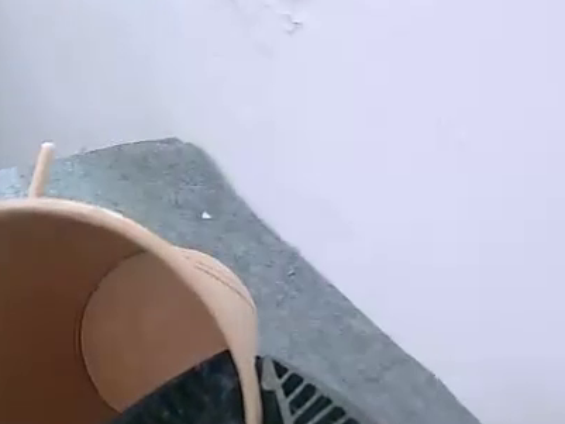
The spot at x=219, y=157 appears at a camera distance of 641mm.
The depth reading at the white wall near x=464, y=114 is 419mm.
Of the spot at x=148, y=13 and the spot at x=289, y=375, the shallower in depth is the spot at x=289, y=375.
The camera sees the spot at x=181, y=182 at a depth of 617mm.
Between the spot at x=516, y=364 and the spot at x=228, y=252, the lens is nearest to the spot at x=516, y=364.
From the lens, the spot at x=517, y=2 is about 377mm away.
